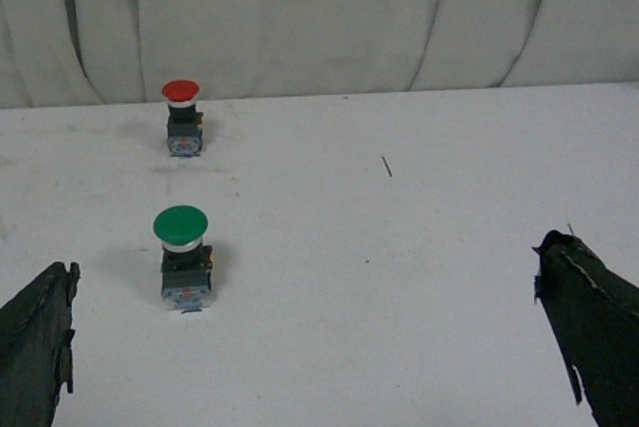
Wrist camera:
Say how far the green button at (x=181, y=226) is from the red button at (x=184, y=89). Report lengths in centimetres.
Approximately 23 cm.
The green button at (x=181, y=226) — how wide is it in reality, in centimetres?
Somewhere near 4 cm.
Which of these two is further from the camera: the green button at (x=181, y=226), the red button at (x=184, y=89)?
The more distant is the red button.
